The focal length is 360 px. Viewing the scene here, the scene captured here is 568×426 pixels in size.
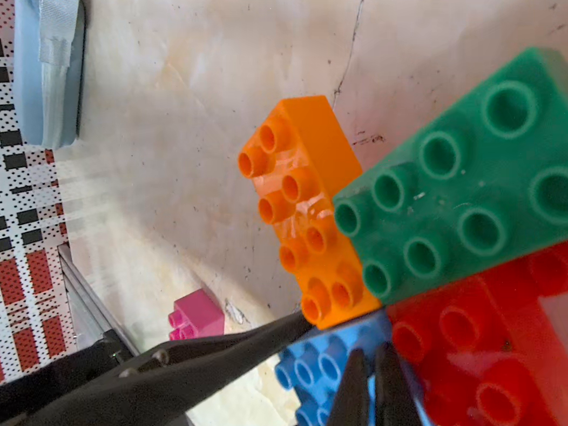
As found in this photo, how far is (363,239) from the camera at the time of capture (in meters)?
0.09

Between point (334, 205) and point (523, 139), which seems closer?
point (523, 139)

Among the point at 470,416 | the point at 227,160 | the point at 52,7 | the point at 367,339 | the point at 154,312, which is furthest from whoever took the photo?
the point at 154,312

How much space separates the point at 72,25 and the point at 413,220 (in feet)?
1.12

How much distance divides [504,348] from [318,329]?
2.52 inches

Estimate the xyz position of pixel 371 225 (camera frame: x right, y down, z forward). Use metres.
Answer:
(0.023, 0.003, 0.091)

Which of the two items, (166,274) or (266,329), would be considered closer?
(266,329)

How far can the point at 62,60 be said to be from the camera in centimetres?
34.3

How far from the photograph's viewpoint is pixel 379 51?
120 millimetres

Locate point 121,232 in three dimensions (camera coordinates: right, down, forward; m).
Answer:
(-0.147, 0.014, 0.393)

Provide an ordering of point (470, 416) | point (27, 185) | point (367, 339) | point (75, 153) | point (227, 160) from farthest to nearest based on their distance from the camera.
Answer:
point (27, 185), point (75, 153), point (227, 160), point (367, 339), point (470, 416)

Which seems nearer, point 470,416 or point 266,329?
point 470,416

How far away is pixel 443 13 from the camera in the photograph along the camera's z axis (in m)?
0.10

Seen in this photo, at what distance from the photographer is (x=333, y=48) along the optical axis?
13.6 cm

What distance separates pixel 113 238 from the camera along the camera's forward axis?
0.42 metres

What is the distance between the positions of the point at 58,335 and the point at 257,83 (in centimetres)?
68.0

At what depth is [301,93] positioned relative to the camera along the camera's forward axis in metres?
0.15

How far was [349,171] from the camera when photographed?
10.7 cm

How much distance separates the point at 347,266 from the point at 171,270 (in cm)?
24.1

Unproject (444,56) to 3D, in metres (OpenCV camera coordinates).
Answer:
(0.050, -0.046, 0.102)

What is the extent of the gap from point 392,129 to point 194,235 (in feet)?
0.59

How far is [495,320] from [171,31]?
8.94 inches

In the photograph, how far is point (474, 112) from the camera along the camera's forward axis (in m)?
0.06
